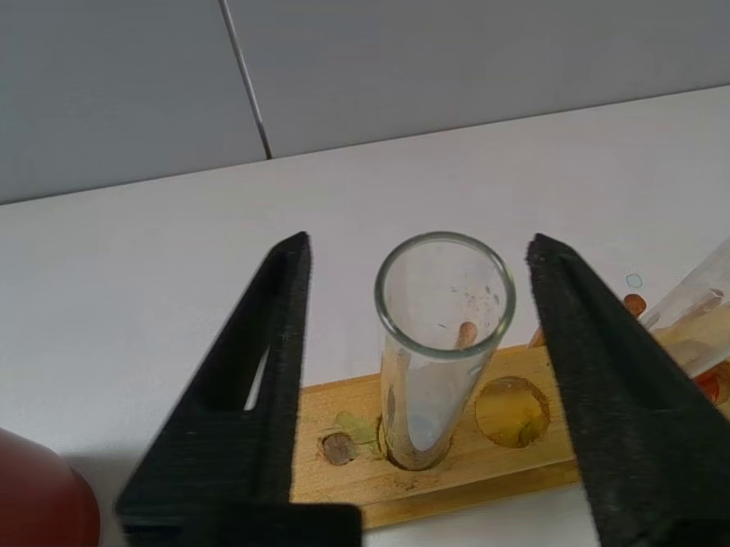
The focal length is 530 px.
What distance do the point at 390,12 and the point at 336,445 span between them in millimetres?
212

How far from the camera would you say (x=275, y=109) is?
0.305 metres

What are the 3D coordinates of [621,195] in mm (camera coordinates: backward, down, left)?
(-310, -46, -152)

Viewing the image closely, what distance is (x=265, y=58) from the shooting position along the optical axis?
0.275 meters

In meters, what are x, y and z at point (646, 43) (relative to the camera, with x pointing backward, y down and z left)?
(-0.309, -0.137, -0.168)

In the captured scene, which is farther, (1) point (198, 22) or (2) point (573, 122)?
(2) point (573, 122)

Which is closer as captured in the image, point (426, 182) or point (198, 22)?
point (198, 22)

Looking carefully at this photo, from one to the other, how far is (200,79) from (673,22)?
0.270 meters

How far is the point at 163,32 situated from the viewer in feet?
0.833

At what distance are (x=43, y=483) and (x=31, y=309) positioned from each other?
5.28 inches

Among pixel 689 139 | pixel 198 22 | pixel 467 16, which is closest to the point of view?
pixel 198 22

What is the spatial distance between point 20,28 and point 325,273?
18.4 cm

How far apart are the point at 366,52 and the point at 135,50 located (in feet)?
0.381

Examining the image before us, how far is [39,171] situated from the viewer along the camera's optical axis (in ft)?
1.035

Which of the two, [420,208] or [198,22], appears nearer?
[198,22]

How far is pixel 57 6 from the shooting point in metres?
0.235

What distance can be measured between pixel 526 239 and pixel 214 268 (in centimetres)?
17.8

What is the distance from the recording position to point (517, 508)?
228 millimetres

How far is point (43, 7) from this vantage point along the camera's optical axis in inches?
9.25

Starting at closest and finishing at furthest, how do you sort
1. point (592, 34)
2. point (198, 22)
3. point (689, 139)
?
point (198, 22) < point (592, 34) < point (689, 139)

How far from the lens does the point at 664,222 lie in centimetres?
29.8

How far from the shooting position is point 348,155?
1.109ft

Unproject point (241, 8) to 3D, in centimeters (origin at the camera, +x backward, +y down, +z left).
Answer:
(-25.0, -12.6, 5.9)
